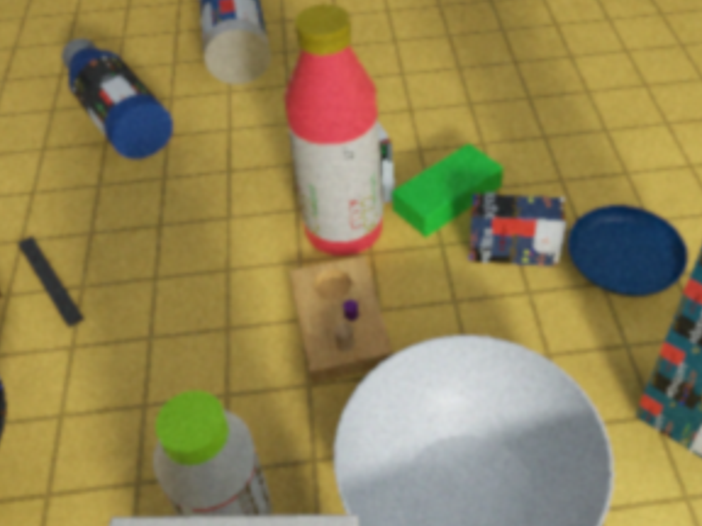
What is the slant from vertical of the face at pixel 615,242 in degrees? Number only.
90

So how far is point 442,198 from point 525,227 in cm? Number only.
6.7

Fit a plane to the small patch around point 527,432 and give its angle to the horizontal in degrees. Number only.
41

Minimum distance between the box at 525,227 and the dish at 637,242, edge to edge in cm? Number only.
0.6

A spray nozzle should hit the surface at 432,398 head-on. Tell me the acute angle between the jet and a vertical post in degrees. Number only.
49

